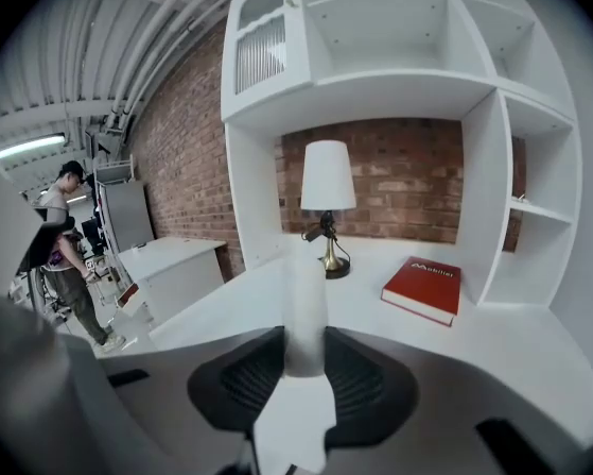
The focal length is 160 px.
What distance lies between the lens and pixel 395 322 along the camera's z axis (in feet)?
0.878

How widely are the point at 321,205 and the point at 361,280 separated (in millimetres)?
243

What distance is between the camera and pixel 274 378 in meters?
0.086

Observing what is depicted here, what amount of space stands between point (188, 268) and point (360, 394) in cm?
104.7

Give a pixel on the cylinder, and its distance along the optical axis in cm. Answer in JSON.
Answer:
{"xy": [306, 302], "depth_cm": 10.9}

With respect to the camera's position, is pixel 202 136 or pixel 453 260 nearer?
pixel 453 260

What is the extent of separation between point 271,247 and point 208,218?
726mm

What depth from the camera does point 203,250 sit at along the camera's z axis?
949 mm

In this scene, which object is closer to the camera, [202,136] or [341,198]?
[341,198]

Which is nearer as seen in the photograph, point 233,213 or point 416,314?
point 416,314

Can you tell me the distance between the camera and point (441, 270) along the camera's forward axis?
1.179 ft

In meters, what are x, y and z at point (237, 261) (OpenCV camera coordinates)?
(-0.420, 0.169, 1.086)

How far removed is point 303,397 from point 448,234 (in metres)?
0.686

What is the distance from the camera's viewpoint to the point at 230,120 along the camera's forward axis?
42.3 cm

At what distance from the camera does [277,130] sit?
0.560 m

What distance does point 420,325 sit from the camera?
0.243 metres

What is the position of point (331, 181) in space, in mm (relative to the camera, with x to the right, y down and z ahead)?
(85, -138, 377)

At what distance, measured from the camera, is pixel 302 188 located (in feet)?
1.433

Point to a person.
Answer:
[65,242]
